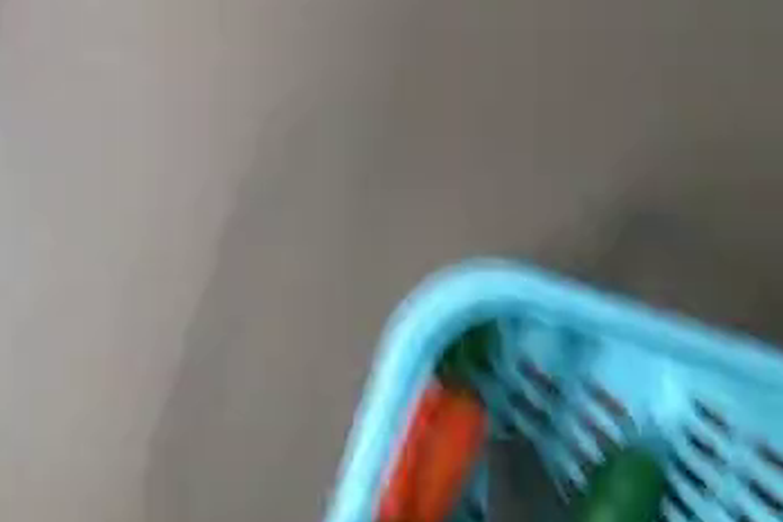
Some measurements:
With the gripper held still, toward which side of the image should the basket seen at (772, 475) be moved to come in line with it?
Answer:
left
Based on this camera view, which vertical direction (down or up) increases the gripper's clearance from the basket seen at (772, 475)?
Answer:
up
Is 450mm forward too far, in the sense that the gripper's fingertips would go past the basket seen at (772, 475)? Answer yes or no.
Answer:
Yes.
